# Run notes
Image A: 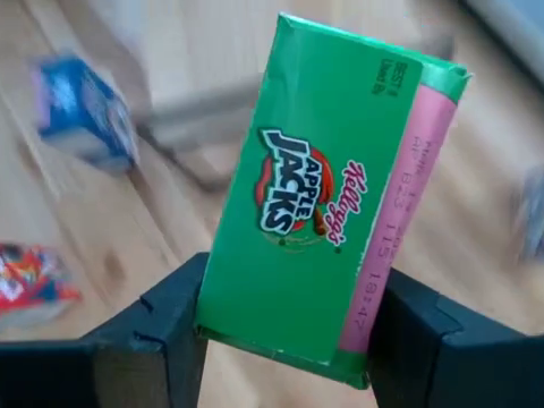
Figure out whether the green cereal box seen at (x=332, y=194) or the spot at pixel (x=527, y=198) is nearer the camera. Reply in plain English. Checking the spot at pixel (x=527, y=198) against the green cereal box seen at (x=332, y=194), the one with less depth is the green cereal box seen at (x=332, y=194).
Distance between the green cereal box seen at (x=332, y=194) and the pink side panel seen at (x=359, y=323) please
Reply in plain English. Taking depth into account, the green cereal box seen at (x=332, y=194) and the pink side panel seen at (x=359, y=323) are 1.1 inches apart.
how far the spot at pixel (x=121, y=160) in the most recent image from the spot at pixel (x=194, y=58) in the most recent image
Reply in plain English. Taking depth into account, the spot at pixel (x=121, y=160) in the most recent image and the spot at pixel (x=194, y=58) in the most recent image are 6.2 inches apart.
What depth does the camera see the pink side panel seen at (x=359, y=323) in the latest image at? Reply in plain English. Seen from the camera, the pink side panel seen at (x=359, y=323) in the latest image lies at a depth of 3.0 inches.
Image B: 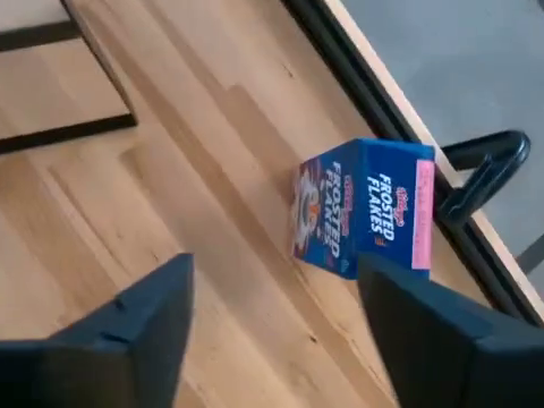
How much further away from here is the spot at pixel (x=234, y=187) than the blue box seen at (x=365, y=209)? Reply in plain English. Along the viewing axis, the spot at pixel (x=234, y=187) lies beyond the blue box seen at (x=365, y=209) by 4.3 inches.
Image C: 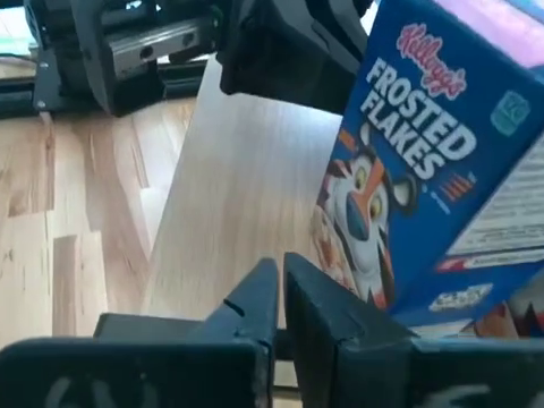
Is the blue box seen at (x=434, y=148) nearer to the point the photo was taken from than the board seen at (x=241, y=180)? yep
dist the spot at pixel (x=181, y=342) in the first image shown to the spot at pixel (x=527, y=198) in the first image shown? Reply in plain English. The estimated distance from the spot at pixel (x=527, y=198) in the first image shown to the spot at pixel (x=181, y=342) in the first image shown is 16.3 inches.
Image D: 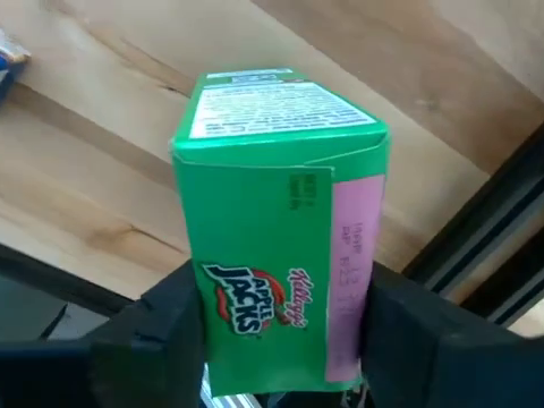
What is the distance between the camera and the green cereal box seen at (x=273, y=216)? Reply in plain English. Looking through the camera, the green cereal box seen at (x=273, y=216) is about 2.9 inches away.
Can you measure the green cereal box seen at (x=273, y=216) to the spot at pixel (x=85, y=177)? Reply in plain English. The actual distance between the green cereal box seen at (x=273, y=216) and the spot at pixel (x=85, y=177) is close to 6.2 inches.
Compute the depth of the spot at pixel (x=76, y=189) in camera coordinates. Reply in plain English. From the viewpoint of this photo, the spot at pixel (x=76, y=189) is 7.7 inches away.
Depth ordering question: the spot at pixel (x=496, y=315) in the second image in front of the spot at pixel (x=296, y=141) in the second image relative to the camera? yep
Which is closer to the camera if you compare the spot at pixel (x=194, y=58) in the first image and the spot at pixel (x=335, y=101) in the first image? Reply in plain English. The nearer to the camera, of the spot at pixel (x=194, y=58) in the first image and the spot at pixel (x=335, y=101) in the first image, is the spot at pixel (x=335, y=101) in the first image.
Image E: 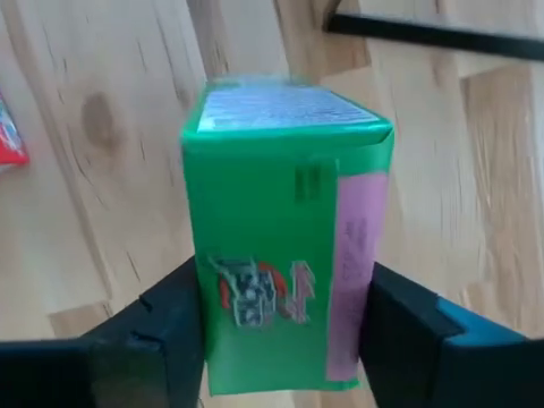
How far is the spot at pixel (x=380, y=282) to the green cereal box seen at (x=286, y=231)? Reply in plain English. Taking depth into account, the spot at pixel (x=380, y=282) and the green cereal box seen at (x=286, y=231) are 1.0 inches apart.
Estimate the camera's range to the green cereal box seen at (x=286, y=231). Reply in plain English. The green cereal box seen at (x=286, y=231) appears at a camera distance of 3.0 inches.
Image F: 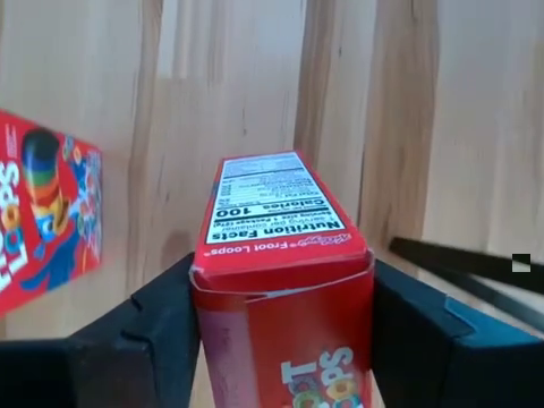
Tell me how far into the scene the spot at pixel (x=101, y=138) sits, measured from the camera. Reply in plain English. The spot at pixel (x=101, y=138) has a depth from the camera of 8.5 inches.
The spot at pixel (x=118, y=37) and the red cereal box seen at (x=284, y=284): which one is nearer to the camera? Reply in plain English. In the comparison between the spot at pixel (x=118, y=37) and the red cereal box seen at (x=284, y=284), the closer to the camera is the red cereal box seen at (x=284, y=284).
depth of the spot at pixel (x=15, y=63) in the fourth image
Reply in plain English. Looking through the camera, the spot at pixel (x=15, y=63) in the fourth image is about 5.9 inches away.
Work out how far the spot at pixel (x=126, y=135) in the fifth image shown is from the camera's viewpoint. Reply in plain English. From the lens, the spot at pixel (x=126, y=135) in the fifth image shown is about 7.9 inches away.
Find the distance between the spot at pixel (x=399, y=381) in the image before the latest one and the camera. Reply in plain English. The depth at the spot at pixel (x=399, y=381) in the image before the latest one is 3.0 inches.
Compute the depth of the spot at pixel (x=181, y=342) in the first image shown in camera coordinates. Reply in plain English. From the lens, the spot at pixel (x=181, y=342) in the first image shown is about 2.7 inches away.
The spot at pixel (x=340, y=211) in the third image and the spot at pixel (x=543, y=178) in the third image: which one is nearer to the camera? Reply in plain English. Of the spot at pixel (x=340, y=211) in the third image and the spot at pixel (x=543, y=178) in the third image, the one in front from the camera's view is the spot at pixel (x=543, y=178) in the third image.
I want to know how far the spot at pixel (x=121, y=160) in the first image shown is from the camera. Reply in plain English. The spot at pixel (x=121, y=160) in the first image shown appears at a camera distance of 15.1 inches.
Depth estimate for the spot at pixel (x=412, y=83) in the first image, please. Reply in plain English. The distance from the camera to the spot at pixel (x=412, y=83) in the first image is 2.8 inches.
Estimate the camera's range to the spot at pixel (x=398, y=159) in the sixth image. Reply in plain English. The depth at the spot at pixel (x=398, y=159) in the sixth image is 9.3 inches.
